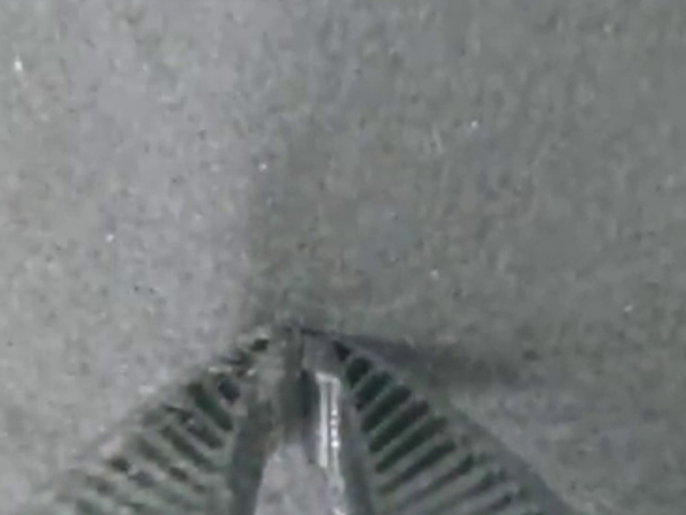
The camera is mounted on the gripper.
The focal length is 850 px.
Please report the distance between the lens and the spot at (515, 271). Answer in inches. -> 4.2 inches
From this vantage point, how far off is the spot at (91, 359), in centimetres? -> 11.8 centimetres
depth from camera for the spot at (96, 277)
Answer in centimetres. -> 11.3 centimetres
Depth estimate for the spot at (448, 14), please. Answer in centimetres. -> 9.7 centimetres
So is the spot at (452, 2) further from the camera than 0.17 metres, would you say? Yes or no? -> no
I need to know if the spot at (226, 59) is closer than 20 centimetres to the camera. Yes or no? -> yes
